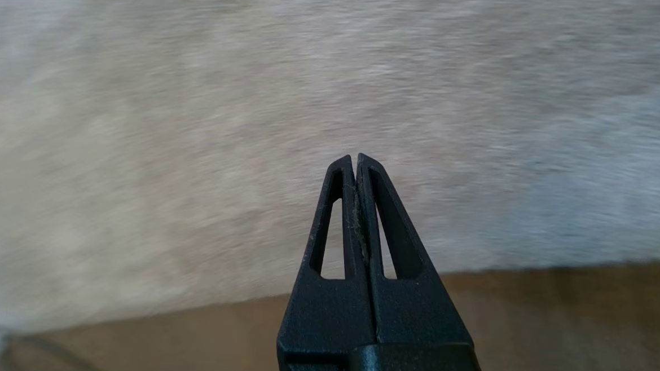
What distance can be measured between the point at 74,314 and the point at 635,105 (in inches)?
30.30

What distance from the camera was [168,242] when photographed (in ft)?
1.517

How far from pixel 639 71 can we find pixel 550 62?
6.1 centimetres

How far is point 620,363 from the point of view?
0.386 m

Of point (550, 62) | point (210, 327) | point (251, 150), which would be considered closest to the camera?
point (550, 62)

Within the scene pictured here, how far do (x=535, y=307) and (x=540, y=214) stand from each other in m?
0.115

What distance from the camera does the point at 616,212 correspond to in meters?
0.315

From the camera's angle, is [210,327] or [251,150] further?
[210,327]

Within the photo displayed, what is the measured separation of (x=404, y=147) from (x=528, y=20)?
13.7 cm

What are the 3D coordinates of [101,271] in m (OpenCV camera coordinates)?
(-0.333, 0.126, 0.521)

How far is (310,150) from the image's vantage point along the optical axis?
36.3 cm

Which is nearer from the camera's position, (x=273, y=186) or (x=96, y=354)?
(x=273, y=186)

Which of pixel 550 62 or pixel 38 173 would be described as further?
pixel 38 173

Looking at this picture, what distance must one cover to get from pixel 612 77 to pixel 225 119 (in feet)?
1.102

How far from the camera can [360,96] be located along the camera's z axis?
330mm

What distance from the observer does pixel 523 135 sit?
1.020ft

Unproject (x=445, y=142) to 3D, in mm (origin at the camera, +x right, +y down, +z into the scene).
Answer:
(103, -38, 329)

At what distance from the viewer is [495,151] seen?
32.2 centimetres

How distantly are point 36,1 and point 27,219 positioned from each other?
0.310 m

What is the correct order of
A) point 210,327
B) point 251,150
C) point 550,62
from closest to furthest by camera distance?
point 550,62
point 251,150
point 210,327

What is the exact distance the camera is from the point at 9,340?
669 millimetres

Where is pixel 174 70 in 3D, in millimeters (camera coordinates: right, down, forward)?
(-157, -116, 364)

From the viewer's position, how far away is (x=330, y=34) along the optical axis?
315 millimetres
